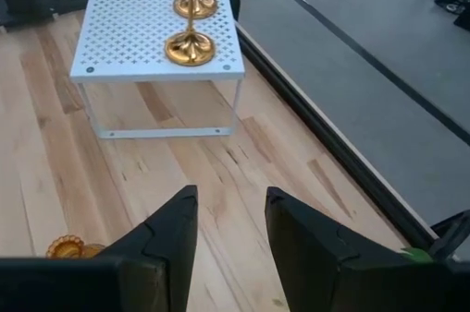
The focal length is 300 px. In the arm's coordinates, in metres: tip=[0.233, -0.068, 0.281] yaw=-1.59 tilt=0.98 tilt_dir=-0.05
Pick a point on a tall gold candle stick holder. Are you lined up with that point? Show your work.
Tall gold candle stick holder: pixel (190, 47)
Going straight down, the gripper lands at: (200, 310)
Gap right in the picture ≈ -0.023 m
Gap up in the picture ≈ 0.282 m
Picture right, in the arm's axes = (cos(yaw), sin(yaw)) = (cos(-1.59), sin(-1.59)) = (-0.019, -1.000)
Picture up, in the arm's axes = (-sin(yaw), cos(yaw)) = (1.000, -0.019)
Move = gap right × picture right + gap up × picture up = -0.023 × (-0.019, -1.000) + 0.282 × (1.000, -0.019) = (0.282, 0.018) m
Goal = tip + move = (0.233, -0.068) + (0.282, 0.018) = (0.515, -0.050) m
Distance to move = √(0.282² + 0.018²) = 0.283 m
Lined up (within 0.02 m)? 0.283 ≥ 0.02, so no
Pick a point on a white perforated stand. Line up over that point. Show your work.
White perforated stand: pixel (132, 20)
Going straight down, the gripper lands at: (200, 310)
Gap right in the picture ≈ -0.109 m
Gap up in the picture ≈ 0.352 m
Picture right, in the arm's axes = (cos(yaw), sin(yaw)) = (cos(-1.59), sin(-1.59)) = (-0.019, -1.000)
Picture up, in the arm's axes = (-sin(yaw), cos(yaw)) = (1.000, -0.019)
Move = gap right × picture right + gap up × picture up = -0.109 × (-0.019, -1.000) + 0.352 × (1.000, -0.019) = (0.354, 0.102) m
Goal = tip + move = (0.233, -0.068) + (0.354, 0.102) = (0.587, 0.034) m
Distance to move = √(0.354² + 0.102²) = 0.368 m
Lined up already (within 0.02 m)? 0.368 ≥ 0.02, so no
